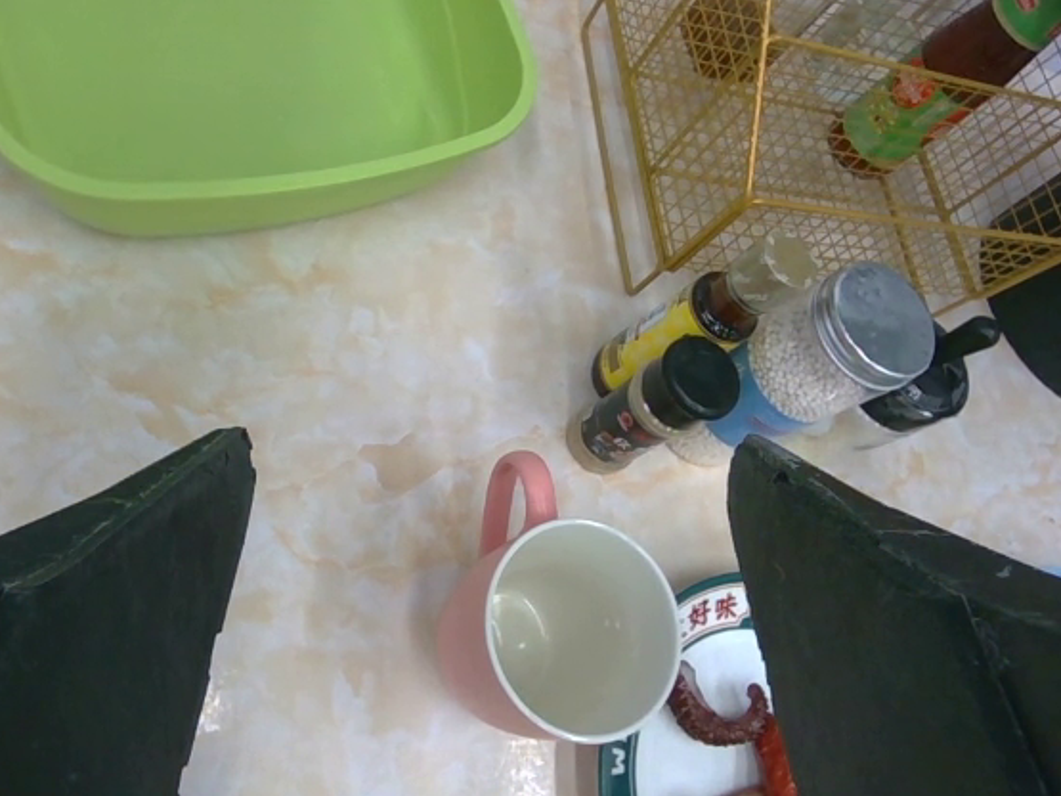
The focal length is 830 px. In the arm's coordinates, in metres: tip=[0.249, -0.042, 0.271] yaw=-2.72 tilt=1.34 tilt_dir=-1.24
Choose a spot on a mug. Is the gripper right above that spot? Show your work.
Mug: at (555, 636)
Spot straight below the gripper: (287, 630)
Error right in the picture ≈ 0.120 m
Error up in the picture ≈ 0.000 m
Picture right, in the arm's axes = (cos(yaw), sin(yaw)) = (cos(-2.72), sin(-2.72)) = (-0.912, -0.409)
Picture up, in the arm's axes = (-sin(yaw), cos(yaw)) = (0.409, -0.912)
Move = error right × picture right + error up × picture up = 0.120 × (-0.912, -0.409) + 0.000 × (0.409, -0.912) = (-0.109, -0.049) m
Goal = tip + move = (0.249, -0.042) + (-0.109, -0.049) = (0.140, -0.091) m
Distance to move = √((-0.109)² + (-0.049)²) = 0.120 m
Lined up (within 0.02 m)? 0.120 ≥ 0.02, so no
